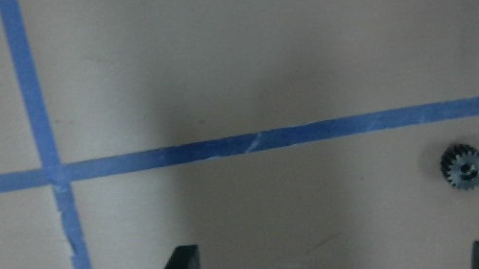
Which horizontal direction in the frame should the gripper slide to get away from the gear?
left
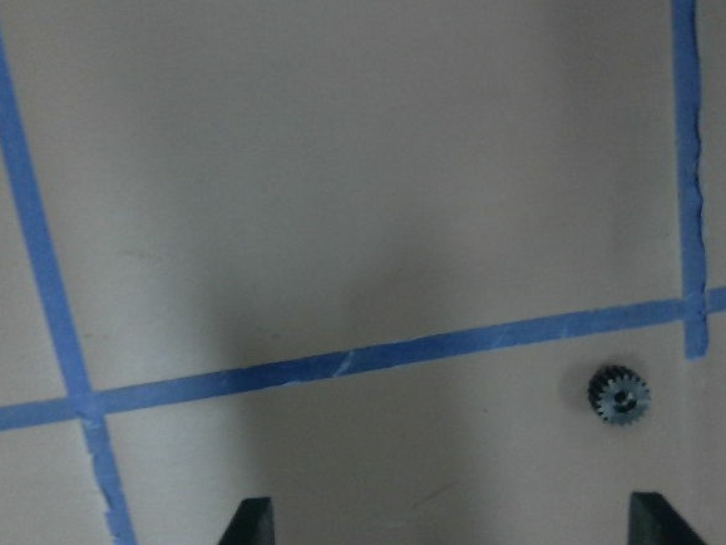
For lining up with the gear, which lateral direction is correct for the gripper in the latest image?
right
